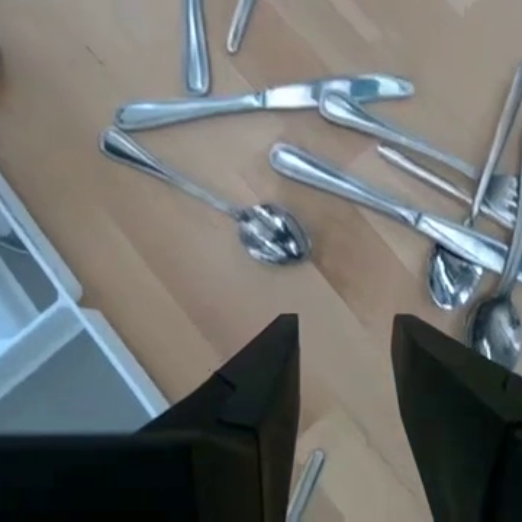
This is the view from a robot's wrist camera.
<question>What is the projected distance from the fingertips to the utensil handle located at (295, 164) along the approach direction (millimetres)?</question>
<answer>Approximately 240 mm.</answer>
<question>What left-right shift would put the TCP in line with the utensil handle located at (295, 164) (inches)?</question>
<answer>Something like 0.6 in to the left.</answer>
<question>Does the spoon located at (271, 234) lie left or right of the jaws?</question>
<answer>Easy: left.</answer>
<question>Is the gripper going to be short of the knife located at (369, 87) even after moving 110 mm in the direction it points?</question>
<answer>yep</answer>
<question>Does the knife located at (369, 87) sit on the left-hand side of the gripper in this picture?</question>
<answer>nope</answer>
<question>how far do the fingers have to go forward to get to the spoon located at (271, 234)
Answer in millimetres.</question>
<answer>206 mm along the approach axis.</answer>
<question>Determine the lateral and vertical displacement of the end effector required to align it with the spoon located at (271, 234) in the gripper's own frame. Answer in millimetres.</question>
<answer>Move 29 mm to the left and 38 mm down.</answer>
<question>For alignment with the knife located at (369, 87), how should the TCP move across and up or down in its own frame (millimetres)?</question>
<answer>The sideways and vertical offset from the gripper's axis to the knife located at (369, 87) is 38 mm to the right and 53 mm up.</answer>
